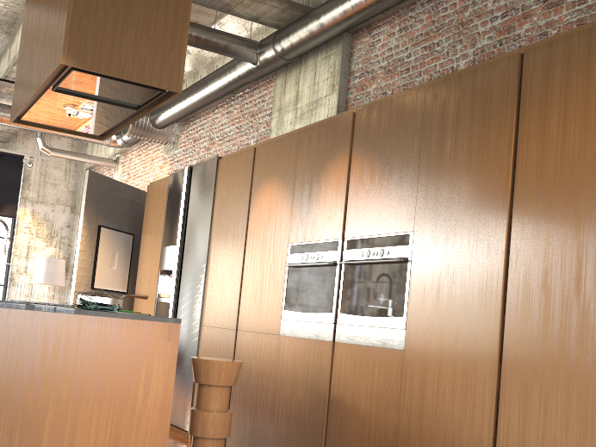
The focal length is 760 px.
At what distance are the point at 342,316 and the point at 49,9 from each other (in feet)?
9.51

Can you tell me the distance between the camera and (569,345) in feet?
12.6

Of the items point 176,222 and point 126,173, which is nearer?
point 176,222

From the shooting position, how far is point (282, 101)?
9033 millimetres

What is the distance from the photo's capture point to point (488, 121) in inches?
183

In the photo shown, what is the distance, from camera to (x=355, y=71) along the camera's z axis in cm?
790

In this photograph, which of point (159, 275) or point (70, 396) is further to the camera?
point (159, 275)

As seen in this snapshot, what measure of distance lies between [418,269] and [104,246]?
676cm

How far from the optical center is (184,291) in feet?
28.3

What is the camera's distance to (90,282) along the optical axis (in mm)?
10531

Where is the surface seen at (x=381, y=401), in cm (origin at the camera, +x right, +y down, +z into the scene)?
(57, 121, 514)

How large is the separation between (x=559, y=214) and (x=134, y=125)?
9114mm

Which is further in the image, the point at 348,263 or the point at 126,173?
the point at 126,173

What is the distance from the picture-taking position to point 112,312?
14.1ft

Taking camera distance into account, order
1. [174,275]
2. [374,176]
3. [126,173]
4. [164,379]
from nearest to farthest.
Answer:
[164,379] < [374,176] < [174,275] < [126,173]

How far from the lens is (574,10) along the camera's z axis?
5.41 m

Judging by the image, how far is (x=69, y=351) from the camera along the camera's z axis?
3.84 meters

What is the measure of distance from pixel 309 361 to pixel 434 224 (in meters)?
1.74

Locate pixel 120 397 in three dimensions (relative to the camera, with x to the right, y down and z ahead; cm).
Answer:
(-93, 91, 395)

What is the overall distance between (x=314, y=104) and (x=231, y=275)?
211cm

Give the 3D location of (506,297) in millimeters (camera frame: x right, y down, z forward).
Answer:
(1180, 418, 4282)

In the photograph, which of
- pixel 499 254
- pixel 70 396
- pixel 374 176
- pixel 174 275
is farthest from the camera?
pixel 174 275

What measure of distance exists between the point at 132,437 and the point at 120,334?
21.3 inches
